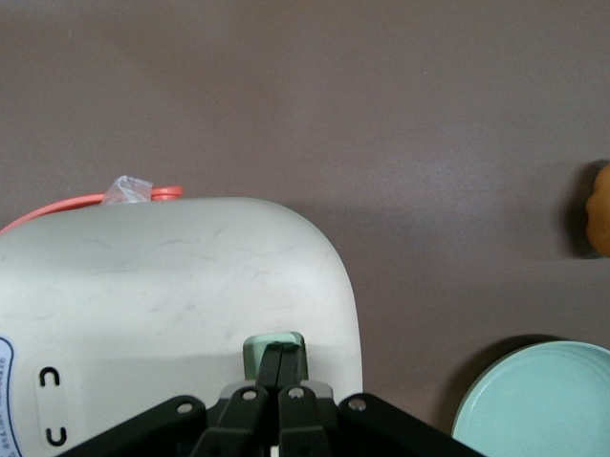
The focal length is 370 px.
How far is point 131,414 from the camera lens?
0.502 feet

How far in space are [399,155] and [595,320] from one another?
0.247 metres

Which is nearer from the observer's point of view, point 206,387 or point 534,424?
point 206,387

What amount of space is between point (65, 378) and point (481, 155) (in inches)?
13.58

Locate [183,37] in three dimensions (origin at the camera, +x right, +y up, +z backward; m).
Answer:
(-0.107, 0.168, -0.323)

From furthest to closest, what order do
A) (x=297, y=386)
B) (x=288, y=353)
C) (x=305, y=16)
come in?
1. (x=305, y=16)
2. (x=288, y=353)
3. (x=297, y=386)

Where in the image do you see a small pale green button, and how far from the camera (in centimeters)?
(254, 345), 15.3 centimeters

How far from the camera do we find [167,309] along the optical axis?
0.496 ft

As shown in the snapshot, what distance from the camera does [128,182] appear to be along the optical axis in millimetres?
176

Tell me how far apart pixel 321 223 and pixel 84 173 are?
0.216 m

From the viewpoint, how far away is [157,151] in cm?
32.8

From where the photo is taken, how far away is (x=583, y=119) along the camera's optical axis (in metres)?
0.336

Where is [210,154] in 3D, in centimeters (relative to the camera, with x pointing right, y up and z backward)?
(-8.4, 6.6, -33.0)

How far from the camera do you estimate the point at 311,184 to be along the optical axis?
1.094 ft

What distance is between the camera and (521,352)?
1.047 ft

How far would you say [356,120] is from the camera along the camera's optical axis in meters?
0.331

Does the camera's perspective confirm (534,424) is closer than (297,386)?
No

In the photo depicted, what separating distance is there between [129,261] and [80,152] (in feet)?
0.751
